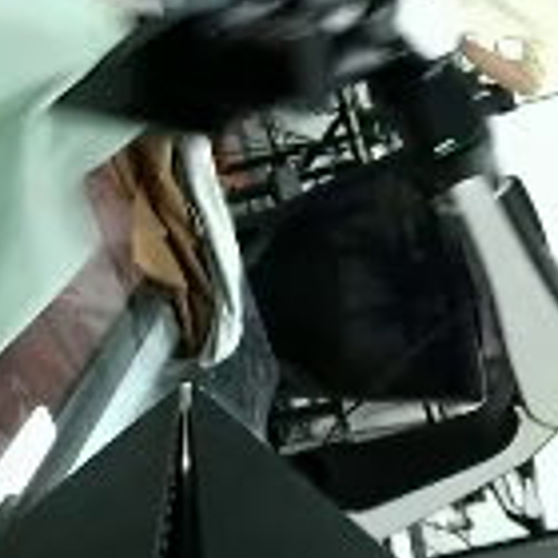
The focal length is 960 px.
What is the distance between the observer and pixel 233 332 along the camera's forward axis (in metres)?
1.055

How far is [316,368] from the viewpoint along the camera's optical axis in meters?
1.846

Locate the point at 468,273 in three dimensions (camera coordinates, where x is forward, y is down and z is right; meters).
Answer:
(1.758, -0.011, 0.337)

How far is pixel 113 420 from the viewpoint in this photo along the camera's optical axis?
0.821 metres

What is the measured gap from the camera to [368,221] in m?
1.781

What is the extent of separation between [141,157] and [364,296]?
0.920m

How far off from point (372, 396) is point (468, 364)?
0.618ft

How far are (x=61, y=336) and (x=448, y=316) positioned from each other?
1123 mm

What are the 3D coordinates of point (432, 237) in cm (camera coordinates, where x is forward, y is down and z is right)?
(176.0, -7.5, 27.4)

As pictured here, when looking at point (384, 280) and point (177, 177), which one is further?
point (384, 280)

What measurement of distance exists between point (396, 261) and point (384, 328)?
12.9cm

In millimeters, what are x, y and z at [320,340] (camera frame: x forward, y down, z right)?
(1835, 117, 78)

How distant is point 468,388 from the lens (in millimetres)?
1780

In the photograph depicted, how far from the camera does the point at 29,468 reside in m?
0.670

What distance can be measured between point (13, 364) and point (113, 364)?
17.6 centimetres

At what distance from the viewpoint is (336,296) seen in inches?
71.55

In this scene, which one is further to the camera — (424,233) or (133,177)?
(424,233)

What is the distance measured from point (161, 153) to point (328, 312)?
926 millimetres

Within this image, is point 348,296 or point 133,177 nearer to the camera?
point 133,177

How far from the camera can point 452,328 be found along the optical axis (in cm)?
177.3

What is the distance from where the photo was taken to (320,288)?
1.820 meters
